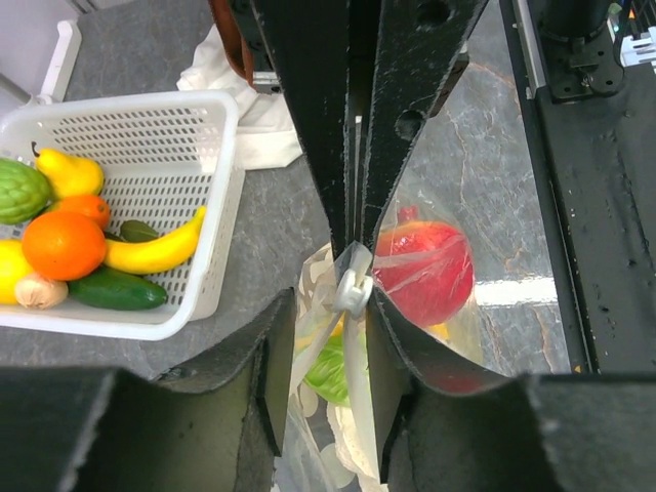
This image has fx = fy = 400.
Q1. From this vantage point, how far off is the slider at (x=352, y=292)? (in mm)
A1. 135mm

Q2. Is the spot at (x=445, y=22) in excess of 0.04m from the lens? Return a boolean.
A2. true

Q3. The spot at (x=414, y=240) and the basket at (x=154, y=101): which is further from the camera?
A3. the basket at (x=154, y=101)

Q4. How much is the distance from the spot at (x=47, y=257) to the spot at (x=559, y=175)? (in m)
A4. 0.532m

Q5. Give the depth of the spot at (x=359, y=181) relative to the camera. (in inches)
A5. 5.2in

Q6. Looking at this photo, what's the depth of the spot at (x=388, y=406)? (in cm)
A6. 8.6cm

